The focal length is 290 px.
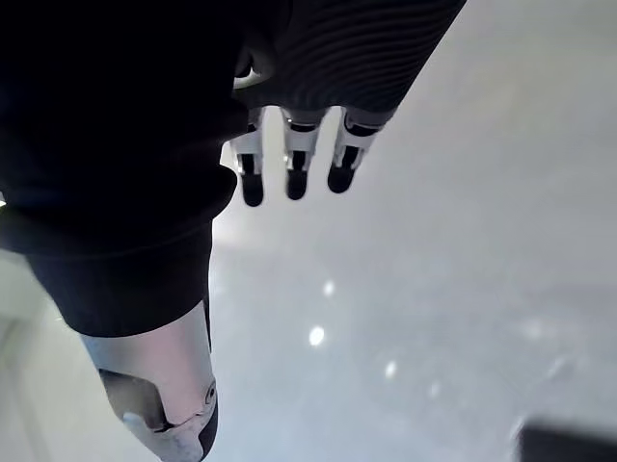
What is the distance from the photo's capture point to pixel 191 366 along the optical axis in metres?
0.074

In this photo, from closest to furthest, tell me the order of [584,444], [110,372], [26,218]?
[26,218] < [110,372] < [584,444]

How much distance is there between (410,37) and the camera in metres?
0.061

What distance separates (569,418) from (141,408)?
0.706ft

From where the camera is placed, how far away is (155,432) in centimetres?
7.6

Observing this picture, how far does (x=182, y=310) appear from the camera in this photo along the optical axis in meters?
0.066

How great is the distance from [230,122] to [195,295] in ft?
0.129

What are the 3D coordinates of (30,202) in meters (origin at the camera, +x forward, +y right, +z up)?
(0.045, -0.042, 0.006)

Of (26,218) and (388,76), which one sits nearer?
(26,218)

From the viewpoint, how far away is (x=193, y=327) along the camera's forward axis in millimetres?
71

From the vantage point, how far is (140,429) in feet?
0.245

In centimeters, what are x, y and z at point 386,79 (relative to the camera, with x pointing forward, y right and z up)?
(6.8, 2.0, 3.8)

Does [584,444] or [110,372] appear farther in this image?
[584,444]

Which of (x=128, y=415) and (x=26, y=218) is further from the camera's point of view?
(x=128, y=415)

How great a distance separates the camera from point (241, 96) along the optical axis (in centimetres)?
6.9

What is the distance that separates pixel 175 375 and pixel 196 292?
0.023 meters

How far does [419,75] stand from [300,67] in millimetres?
373

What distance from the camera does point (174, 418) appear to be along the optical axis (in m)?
0.076

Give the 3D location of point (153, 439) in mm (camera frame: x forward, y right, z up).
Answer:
(78, -40, -55)

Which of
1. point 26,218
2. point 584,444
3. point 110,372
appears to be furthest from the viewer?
point 584,444

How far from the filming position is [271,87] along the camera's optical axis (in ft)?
0.222

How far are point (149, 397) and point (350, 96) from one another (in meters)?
0.088
